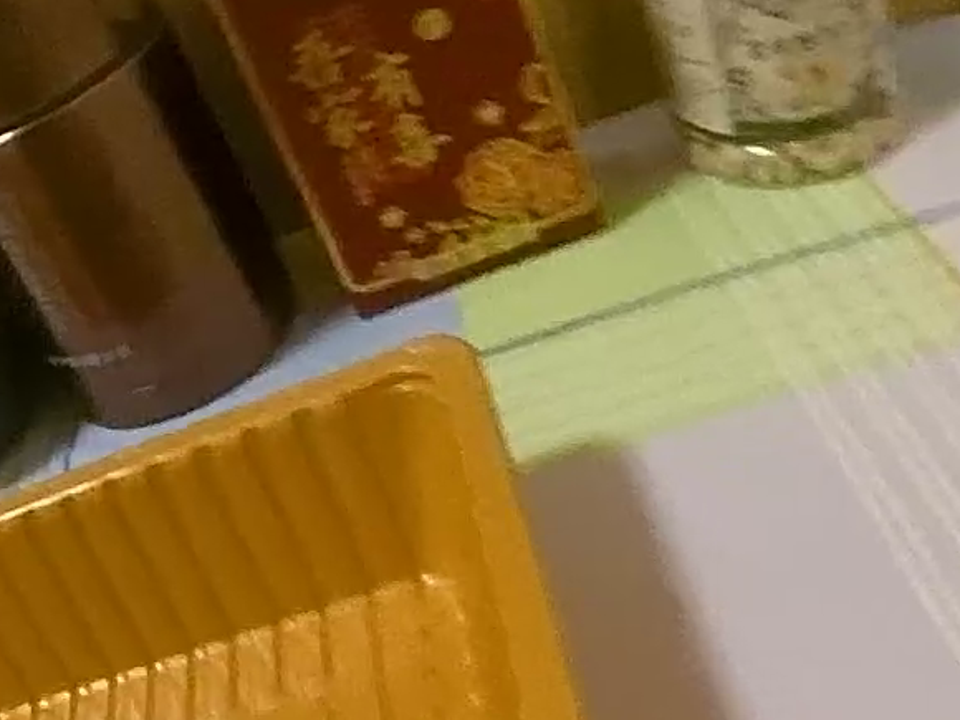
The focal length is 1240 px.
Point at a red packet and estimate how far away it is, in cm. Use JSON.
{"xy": [368, 7], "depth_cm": 40.5}
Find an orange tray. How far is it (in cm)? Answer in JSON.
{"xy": [305, 583], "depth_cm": 37.5}
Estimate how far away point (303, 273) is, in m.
0.53
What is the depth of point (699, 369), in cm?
39.8
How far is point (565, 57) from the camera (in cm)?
51.7
